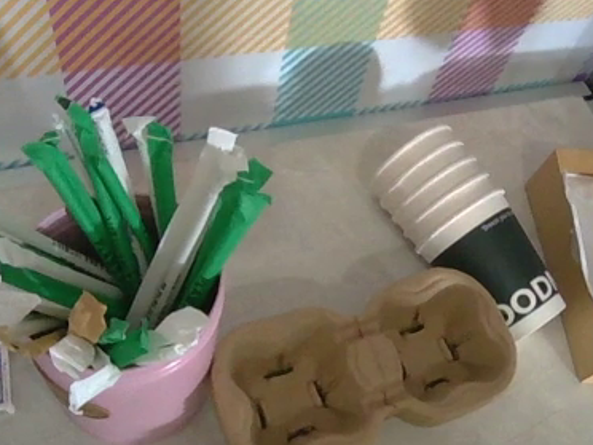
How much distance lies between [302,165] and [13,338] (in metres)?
0.364

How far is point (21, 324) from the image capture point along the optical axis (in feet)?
0.855

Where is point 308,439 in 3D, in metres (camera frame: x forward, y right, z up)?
(0.395, 0.008, -0.140)

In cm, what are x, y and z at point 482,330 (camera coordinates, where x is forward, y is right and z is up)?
(45.2, 13.9, -8.1)

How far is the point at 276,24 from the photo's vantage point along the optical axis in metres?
0.520

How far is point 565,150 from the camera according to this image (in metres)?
0.569

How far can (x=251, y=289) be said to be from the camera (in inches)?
20.01

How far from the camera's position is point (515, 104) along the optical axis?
0.703 meters

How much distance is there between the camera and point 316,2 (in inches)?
20.23

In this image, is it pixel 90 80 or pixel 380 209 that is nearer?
pixel 90 80

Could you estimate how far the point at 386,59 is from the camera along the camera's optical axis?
23.61 inches

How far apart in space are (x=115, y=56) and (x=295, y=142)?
0.579 ft

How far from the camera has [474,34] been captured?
2.007 feet

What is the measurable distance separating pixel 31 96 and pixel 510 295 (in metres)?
0.395

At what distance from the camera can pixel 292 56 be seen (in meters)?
0.556

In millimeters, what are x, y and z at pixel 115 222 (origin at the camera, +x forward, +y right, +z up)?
(347, -95, -1)

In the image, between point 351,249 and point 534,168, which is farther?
point 534,168

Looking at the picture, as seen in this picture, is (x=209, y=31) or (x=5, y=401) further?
(x=209, y=31)

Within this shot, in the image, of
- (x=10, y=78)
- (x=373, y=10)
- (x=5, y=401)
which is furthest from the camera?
(x=373, y=10)

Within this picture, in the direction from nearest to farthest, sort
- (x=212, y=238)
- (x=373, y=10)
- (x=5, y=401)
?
(x=212, y=238), (x=5, y=401), (x=373, y=10)

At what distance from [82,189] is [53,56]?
0.624 feet

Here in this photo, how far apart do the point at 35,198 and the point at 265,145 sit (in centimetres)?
20.0

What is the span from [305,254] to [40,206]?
0.212m
